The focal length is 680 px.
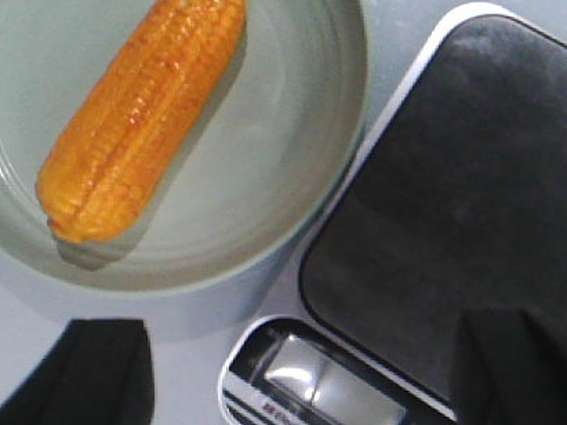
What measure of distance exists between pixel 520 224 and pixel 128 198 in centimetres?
15.3

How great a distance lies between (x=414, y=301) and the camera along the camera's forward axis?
0.848ft

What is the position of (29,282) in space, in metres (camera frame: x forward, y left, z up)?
(0.315, 0.116, -0.032)

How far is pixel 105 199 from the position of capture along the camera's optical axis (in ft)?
0.887

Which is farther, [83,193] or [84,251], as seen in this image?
[84,251]

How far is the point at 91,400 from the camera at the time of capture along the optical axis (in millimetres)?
95

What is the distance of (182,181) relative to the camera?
30.2cm

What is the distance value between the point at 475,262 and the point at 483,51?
3.20 inches

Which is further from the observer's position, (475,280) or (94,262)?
(94,262)

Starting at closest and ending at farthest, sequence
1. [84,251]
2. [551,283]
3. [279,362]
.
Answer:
[551,283], [279,362], [84,251]

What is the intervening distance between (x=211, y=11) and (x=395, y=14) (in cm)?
8.6

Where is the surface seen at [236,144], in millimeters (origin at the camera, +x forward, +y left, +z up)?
(301, 21, 30)

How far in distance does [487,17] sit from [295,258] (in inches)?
4.73

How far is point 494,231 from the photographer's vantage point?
0.257 meters

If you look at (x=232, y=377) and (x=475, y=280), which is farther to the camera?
(x=232, y=377)

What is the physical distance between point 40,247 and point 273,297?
105 mm

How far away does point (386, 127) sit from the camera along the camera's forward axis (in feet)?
0.863

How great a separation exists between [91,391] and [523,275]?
0.196 metres

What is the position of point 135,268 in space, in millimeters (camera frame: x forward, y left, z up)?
(290, 63, -24)

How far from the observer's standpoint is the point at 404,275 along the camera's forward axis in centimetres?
25.9

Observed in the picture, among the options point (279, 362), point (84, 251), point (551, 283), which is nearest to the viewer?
point (551, 283)

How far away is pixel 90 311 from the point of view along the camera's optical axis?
31.0cm

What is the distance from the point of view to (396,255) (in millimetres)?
260
